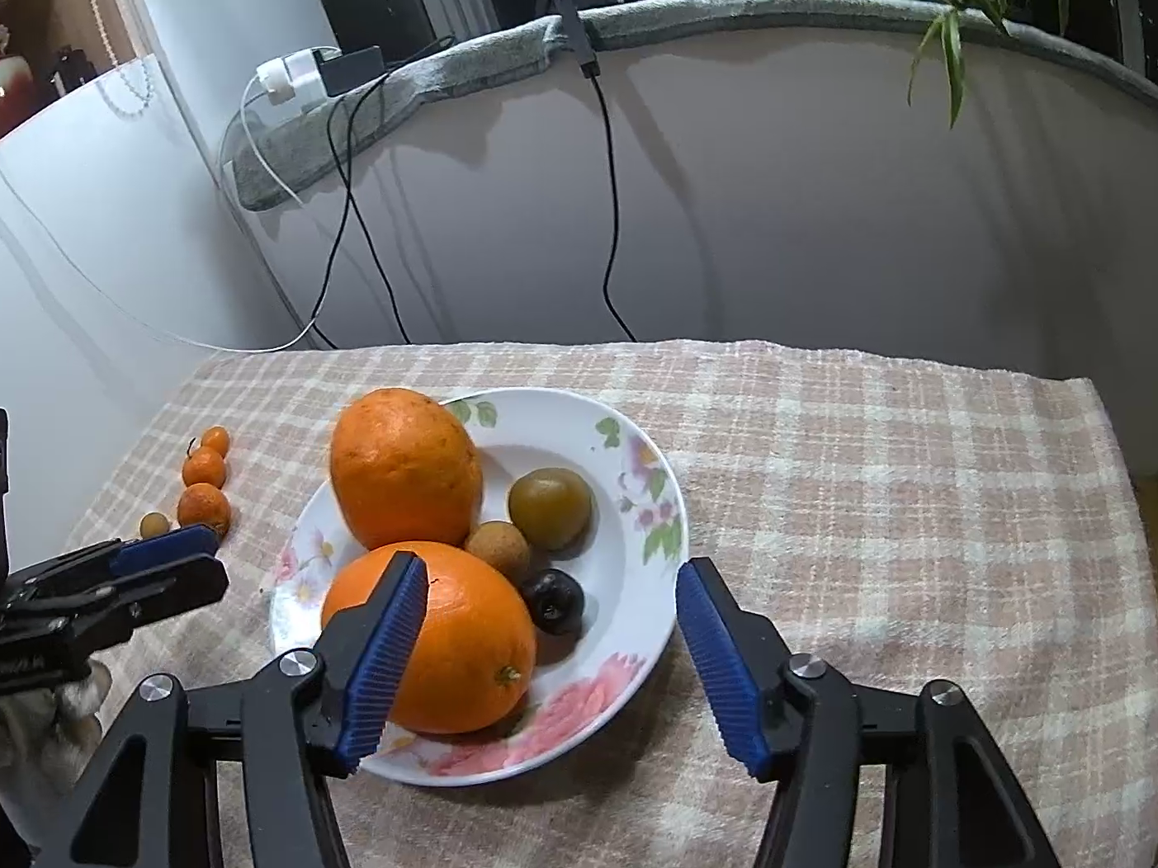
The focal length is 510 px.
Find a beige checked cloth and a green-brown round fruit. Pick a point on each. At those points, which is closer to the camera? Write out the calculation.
Beige checked cloth: at (917, 519), depth ≈ 17.0 cm
Green-brown round fruit: at (550, 500), depth ≈ 19.6 cm
Comparison: 17.0 < 19.6
Closer: beige checked cloth
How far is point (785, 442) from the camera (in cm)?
21.8
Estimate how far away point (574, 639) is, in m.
0.172
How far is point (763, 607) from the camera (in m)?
0.170
